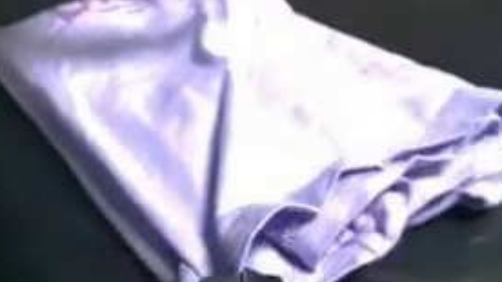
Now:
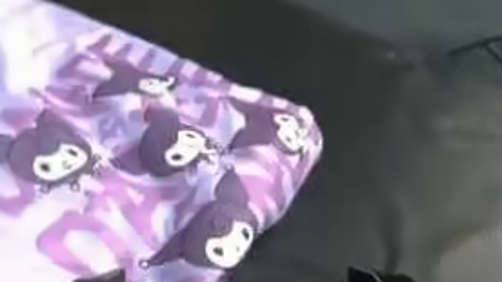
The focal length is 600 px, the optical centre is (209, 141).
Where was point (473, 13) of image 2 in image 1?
out of view
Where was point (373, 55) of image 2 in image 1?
out of view
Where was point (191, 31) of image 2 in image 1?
out of view
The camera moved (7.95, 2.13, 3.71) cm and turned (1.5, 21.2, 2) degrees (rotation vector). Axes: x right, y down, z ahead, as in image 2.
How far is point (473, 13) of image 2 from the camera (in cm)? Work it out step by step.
Match in image 1: out of view, so can't triangulate
Estimated depth ≈ 409.6 cm
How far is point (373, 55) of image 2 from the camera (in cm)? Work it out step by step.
Match in image 1: out of view, so can't triangulate
Estimated depth ≈ 52.9 cm
